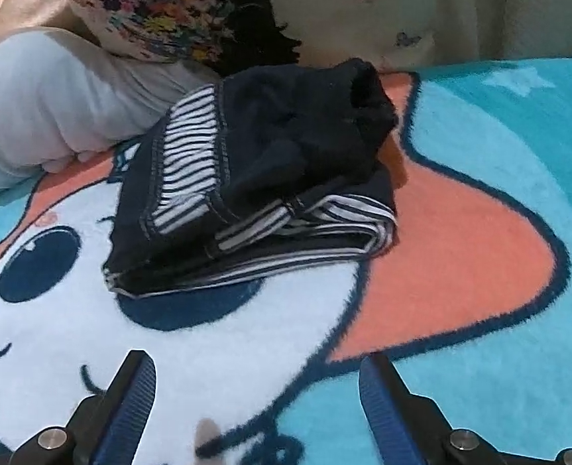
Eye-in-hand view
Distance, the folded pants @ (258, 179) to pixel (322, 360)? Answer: roughly 90 mm
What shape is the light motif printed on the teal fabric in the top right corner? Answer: A star
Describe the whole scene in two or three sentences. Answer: A folded dark garment with black-and-white striped parts lies on a colorful cartoon-print fabric in white, orange and teal. Behind it are a pale grey bundle and some floral-patterned fabric. Two dark gripper fingers reach in from the bottom edge.
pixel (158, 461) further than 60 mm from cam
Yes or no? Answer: yes
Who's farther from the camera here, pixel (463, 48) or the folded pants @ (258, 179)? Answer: pixel (463, 48)
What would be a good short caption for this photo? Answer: A robot gripper faces a folded piece of clothing on a bright cartoon-print blanket.
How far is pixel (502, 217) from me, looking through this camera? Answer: roughly 192 mm
